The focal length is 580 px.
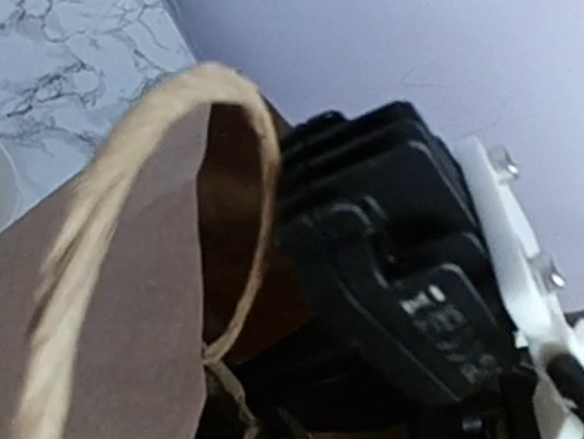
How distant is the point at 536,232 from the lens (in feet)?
1.995

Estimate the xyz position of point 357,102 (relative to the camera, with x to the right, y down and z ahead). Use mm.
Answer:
(78, -142, 688)

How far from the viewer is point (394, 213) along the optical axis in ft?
0.270

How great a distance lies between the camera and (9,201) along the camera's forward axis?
31.2cm

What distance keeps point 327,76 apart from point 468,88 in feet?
0.582

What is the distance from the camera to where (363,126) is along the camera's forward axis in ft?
0.281

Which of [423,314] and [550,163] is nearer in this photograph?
[423,314]

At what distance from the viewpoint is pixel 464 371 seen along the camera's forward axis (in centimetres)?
9.4

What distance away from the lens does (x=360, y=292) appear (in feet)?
0.262

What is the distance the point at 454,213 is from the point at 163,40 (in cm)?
67.0

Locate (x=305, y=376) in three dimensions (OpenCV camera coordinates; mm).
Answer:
(4, 44, 159)

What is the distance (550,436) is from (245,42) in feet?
2.305

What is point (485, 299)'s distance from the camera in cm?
8.3

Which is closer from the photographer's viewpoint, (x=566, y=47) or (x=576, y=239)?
(x=566, y=47)

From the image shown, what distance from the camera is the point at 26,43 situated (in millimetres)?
526

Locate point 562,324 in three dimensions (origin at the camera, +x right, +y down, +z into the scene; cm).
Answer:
(4.3, 1.6, 8.4)

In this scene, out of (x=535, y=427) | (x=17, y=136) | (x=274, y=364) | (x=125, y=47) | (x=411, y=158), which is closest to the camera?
(x=411, y=158)

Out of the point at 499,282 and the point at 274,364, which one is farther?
the point at 274,364

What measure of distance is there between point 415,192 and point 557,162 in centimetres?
57.1

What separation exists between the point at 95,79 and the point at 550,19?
0.483 m

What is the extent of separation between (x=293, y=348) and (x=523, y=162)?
52.0cm

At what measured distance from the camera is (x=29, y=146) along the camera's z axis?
0.481 meters

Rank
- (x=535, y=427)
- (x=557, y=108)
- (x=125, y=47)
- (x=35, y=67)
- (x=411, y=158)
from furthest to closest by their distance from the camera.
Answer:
(x=125, y=47) → (x=557, y=108) → (x=35, y=67) → (x=535, y=427) → (x=411, y=158)
